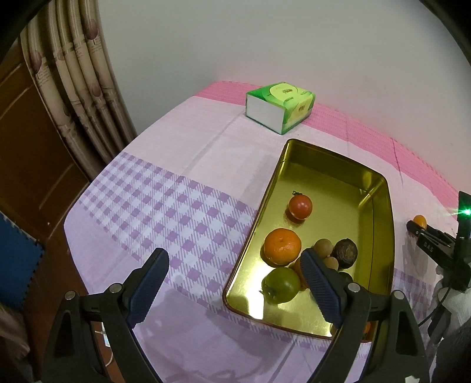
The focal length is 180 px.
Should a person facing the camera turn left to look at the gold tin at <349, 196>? yes
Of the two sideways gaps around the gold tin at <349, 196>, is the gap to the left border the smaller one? no
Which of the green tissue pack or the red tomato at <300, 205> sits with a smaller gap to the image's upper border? the green tissue pack
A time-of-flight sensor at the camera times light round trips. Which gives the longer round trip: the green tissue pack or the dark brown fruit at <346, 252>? the green tissue pack
